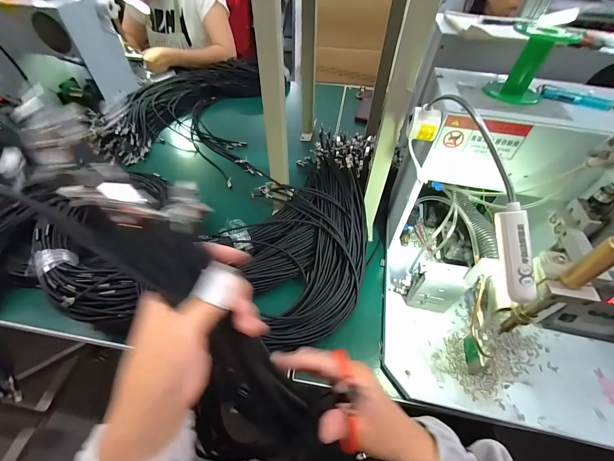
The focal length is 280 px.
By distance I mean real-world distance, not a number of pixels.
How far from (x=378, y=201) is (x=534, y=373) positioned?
34.5cm

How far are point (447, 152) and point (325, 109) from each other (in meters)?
0.609

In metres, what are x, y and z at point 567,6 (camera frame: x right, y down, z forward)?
(0.616, -0.529, 0.660)

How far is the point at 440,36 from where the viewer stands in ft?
1.770

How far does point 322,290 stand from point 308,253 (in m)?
0.074

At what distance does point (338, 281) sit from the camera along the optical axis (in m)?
0.464

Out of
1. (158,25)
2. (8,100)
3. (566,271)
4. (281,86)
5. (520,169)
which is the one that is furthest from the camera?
(158,25)

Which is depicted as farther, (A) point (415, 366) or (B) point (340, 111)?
(B) point (340, 111)

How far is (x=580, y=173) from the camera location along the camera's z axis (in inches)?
11.68

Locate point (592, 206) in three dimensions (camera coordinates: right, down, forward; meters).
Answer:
(0.305, -0.025, 0.299)

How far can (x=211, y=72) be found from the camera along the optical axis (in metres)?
0.959

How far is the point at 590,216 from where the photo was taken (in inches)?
11.93

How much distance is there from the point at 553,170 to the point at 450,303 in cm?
21.7

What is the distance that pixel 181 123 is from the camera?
0.837m

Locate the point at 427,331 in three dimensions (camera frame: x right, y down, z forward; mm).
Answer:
(183, 155, 426)

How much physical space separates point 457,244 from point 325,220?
23.3cm

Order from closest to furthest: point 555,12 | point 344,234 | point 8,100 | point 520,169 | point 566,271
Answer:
point 566,271 → point 520,169 → point 344,234 → point 555,12 → point 8,100

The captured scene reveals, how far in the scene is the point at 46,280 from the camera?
38.9 cm

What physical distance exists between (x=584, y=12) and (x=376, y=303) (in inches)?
31.76

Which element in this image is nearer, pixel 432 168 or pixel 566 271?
pixel 566 271

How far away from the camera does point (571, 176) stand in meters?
0.307

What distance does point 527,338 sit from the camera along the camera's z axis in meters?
0.427

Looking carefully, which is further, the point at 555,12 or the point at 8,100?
the point at 8,100
